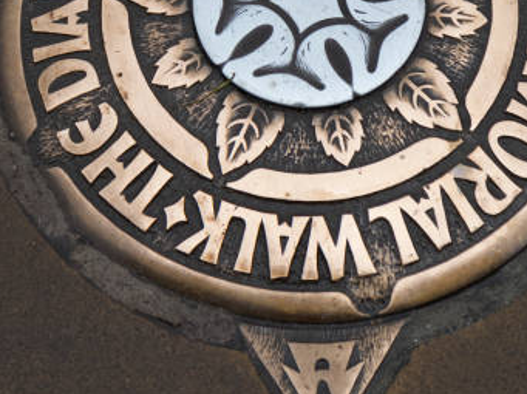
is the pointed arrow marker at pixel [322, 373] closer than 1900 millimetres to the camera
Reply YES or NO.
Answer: YES.
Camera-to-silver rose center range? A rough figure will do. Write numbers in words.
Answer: Nine hundred forty-seven millimetres.
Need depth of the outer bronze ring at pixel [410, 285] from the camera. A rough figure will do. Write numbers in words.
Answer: Eight hundred ninety-five millimetres.
